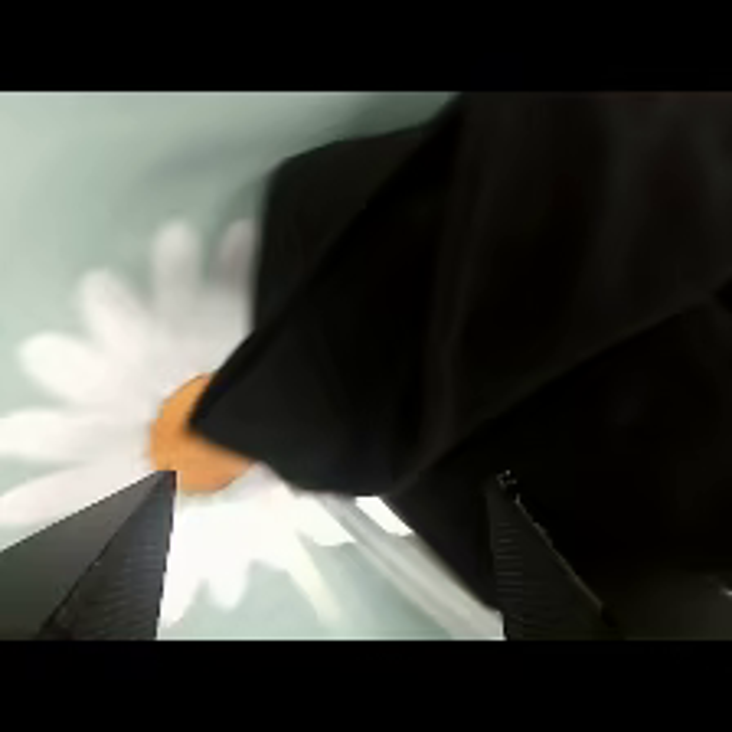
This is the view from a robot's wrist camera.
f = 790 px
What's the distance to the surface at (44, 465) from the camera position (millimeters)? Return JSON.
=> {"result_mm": 209}
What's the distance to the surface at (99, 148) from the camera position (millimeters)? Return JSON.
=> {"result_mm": 192}
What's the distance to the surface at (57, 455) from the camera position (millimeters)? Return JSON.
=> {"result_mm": 210}
